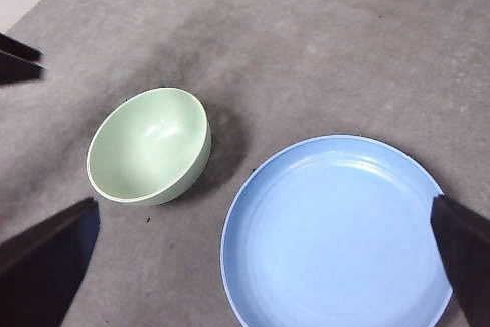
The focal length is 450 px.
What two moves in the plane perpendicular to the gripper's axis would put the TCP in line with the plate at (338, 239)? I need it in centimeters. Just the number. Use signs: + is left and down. (-6.5, 18.9)
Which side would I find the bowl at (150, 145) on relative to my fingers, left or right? left
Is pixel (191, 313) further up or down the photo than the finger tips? down
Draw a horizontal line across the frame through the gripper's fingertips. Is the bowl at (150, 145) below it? no
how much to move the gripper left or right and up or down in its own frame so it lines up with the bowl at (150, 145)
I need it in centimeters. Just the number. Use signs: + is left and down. (13.4, 16.8)
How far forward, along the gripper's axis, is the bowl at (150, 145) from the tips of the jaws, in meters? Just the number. 0.375
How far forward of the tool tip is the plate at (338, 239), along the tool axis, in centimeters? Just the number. 22.9
